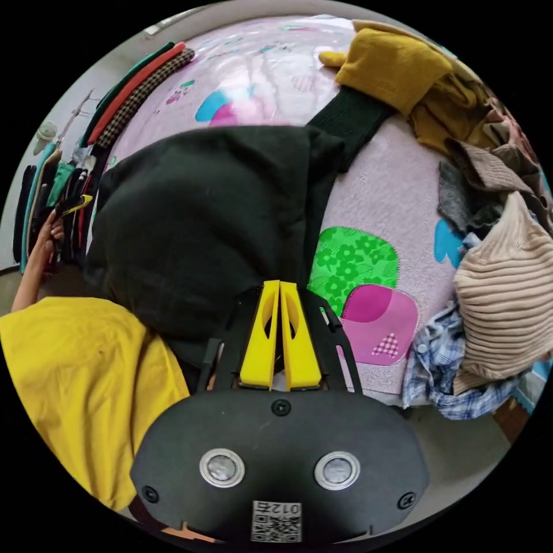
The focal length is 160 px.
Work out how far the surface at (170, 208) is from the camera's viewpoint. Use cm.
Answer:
18.2
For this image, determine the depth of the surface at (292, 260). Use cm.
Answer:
18.8
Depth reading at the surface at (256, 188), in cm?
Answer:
17.9
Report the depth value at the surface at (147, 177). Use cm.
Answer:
18.0
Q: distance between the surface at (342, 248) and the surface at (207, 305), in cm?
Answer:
20.4
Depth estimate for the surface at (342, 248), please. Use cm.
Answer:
21.4
